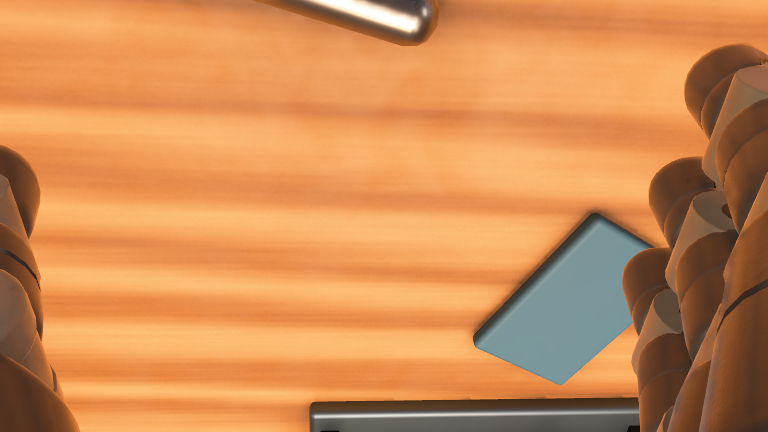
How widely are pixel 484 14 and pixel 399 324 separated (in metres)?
0.204

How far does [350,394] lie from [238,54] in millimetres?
254

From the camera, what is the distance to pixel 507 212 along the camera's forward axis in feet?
1.154

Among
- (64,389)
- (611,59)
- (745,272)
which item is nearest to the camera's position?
(745,272)

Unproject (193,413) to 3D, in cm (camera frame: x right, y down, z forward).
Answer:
(-13.7, 14.3, 43.4)

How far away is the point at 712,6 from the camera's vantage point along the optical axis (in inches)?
11.47

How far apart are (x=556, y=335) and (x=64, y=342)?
0.320 metres

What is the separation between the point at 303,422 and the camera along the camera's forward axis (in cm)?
44.6

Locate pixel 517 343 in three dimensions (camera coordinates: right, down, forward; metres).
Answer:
(0.088, 0.084, 0.396)

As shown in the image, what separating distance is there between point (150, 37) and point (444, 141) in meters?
0.155

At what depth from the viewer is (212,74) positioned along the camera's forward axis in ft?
0.972

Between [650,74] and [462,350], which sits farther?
[462,350]

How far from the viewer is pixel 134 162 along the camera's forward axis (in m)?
0.320

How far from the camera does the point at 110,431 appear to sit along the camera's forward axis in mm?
440

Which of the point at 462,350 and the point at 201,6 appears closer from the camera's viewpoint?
the point at 201,6

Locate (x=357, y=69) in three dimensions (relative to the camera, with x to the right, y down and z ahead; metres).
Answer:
(-0.013, -0.073, 0.299)

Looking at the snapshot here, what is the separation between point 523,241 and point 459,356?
102 mm

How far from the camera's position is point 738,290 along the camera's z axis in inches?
2.93

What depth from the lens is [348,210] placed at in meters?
0.345

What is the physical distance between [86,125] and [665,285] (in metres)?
0.278

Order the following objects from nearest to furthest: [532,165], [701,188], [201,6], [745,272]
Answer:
[745,272]
[701,188]
[201,6]
[532,165]

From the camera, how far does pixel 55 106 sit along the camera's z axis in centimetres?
30.1

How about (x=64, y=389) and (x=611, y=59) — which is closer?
(x=611, y=59)
